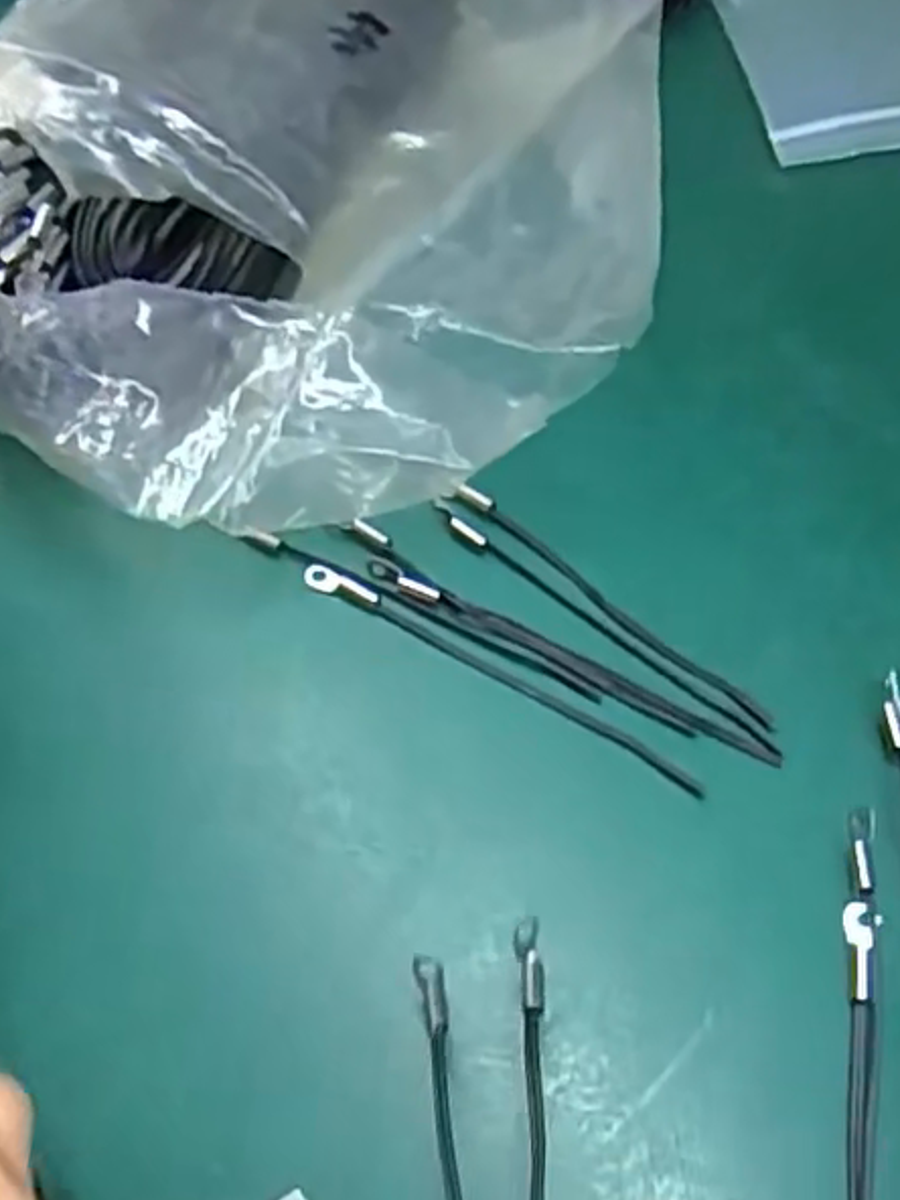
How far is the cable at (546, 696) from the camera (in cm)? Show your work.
Edge pixels: (300, 565), (705, 786)
True size: about 12.6 cm
Size in pixels = sqrt((705 - 300)^2 + (786 - 565)^2) = 461 px
Focal length: about 1170 px
Depth = focal length * true size / size in pixels = 1170 * 12.6 / 461 = 32.0 cm
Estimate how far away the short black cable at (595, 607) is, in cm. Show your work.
Edge pixels: (450, 500), (779, 748)
True size: about 11.5 cm
Size in pixels = sqrt((779 - 450)^2 + (748 - 500)^2) = 412 px
Depth = focal length * true size / size in pixels = 1170 * 11.5 / 412 = 32.7 cm
